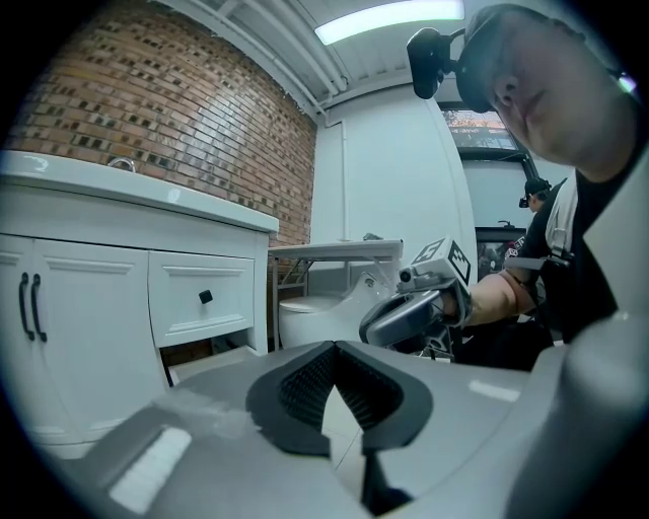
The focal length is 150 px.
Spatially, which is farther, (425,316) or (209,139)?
(209,139)

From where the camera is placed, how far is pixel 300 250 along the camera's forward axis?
28.70 inches

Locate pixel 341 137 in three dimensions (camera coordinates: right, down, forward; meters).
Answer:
(0.157, -1.437, 1.494)

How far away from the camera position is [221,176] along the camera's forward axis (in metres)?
0.75

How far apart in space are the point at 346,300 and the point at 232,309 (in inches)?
19.40

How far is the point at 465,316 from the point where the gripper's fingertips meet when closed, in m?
0.21

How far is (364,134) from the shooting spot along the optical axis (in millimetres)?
1345

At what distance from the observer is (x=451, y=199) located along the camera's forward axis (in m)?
0.94

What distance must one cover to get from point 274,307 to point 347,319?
53.5cm

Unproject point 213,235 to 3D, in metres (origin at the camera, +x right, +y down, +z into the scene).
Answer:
(-0.308, -0.068, 0.355)

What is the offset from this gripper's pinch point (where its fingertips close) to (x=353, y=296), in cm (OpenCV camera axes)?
(11.6, 12.0, 61.3)

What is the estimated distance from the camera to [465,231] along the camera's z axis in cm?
87.8

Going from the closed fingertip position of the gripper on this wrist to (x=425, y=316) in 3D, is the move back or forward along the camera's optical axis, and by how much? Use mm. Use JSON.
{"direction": "forward", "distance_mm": 49}

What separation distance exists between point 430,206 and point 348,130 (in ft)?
4.25

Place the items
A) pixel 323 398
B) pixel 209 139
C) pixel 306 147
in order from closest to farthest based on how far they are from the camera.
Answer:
pixel 323 398
pixel 209 139
pixel 306 147

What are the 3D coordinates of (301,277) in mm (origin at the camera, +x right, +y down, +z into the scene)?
(-224, 143, 1303)

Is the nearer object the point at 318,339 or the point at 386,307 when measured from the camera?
the point at 386,307

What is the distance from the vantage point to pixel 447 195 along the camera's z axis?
37.52 inches

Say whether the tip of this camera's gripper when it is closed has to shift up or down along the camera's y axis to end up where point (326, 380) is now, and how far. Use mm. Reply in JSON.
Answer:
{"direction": "down", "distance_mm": 28}

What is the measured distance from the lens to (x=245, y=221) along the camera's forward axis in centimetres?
41.0

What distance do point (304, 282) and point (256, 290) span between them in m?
0.87

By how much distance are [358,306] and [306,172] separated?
1.46 m

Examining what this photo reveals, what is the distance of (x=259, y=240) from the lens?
48.5 centimetres

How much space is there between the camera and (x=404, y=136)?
1.13m

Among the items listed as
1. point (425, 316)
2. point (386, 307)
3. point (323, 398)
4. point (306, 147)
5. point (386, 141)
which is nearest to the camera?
point (323, 398)

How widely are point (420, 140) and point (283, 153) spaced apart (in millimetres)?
1265

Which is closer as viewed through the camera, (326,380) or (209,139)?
(326,380)
